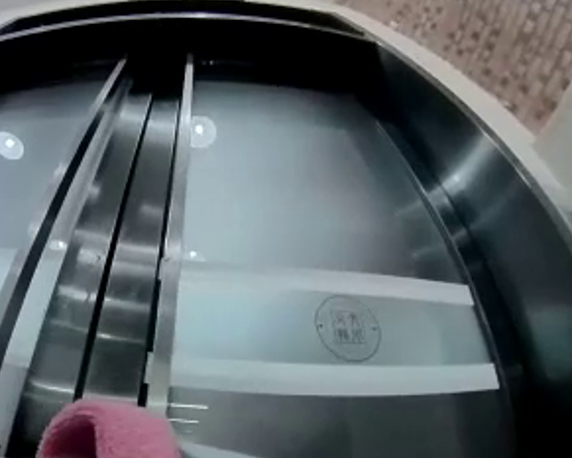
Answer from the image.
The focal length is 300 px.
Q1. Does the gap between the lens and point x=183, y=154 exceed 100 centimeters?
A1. no

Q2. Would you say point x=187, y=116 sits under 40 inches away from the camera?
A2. yes

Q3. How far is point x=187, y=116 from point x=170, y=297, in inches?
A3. Just about 20.5 inches.

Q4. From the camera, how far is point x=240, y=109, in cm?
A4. Somewhere near 100.8 centimeters.

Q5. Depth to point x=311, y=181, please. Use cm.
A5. I'd estimate 80.1 centimeters.

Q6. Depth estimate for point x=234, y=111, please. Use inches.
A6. The depth is 39.1 inches.

